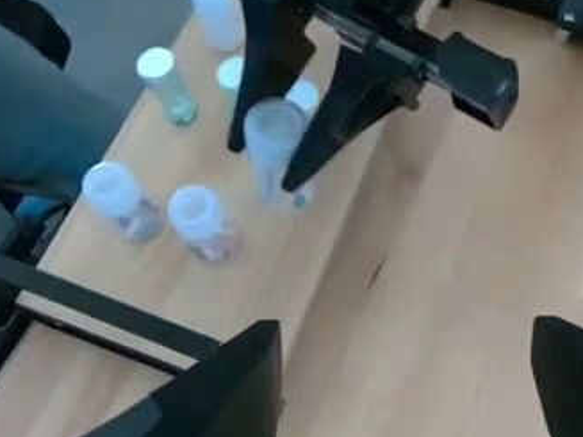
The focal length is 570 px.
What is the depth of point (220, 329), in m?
0.391
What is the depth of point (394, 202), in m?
0.470
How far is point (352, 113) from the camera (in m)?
0.276
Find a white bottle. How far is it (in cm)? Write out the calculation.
Location: (197, 216)
Edge pixels: (182, 237), (225, 214)
Size in the image = sqrt((225 - 182)^2 + (237 - 214)^2) = 49 px
Actual size ≈ 3.0 cm
Depth = focal length * actual size / size in the image = 570 * 3.0 / 49 = 34.9 cm
